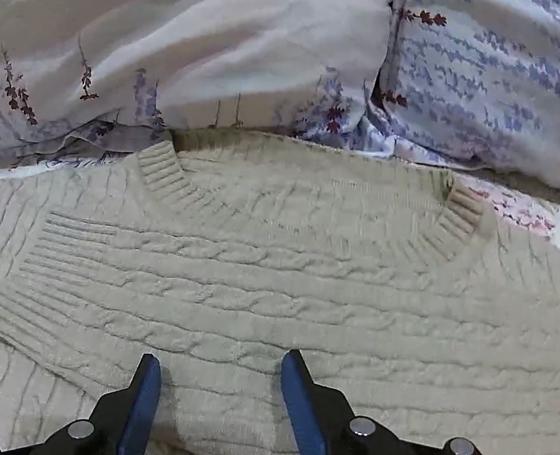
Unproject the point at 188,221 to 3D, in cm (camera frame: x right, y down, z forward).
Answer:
(-4.6, -0.3, 17.3)

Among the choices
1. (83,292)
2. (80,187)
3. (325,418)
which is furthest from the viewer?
(80,187)

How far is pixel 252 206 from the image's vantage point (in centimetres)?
18.2

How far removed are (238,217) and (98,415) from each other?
121 millimetres

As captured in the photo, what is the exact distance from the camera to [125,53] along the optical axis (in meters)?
0.168

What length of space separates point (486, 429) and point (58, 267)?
0.219m

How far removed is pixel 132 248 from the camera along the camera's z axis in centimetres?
16.0

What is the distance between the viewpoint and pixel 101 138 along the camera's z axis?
22.2cm

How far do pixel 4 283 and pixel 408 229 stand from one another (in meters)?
0.222

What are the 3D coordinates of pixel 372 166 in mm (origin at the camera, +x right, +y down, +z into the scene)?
(57, -38, 204)

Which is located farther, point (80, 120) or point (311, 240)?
point (80, 120)

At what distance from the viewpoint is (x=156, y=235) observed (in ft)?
0.543

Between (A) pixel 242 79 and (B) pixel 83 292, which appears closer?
(B) pixel 83 292

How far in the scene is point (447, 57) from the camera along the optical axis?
0.627 ft

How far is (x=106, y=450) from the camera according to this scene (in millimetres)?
61

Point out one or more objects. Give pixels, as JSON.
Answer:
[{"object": "beige cable-knit sweater", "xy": [278, 304]}]

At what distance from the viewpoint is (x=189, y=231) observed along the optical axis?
0.169m

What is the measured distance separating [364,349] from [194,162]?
14.1 centimetres
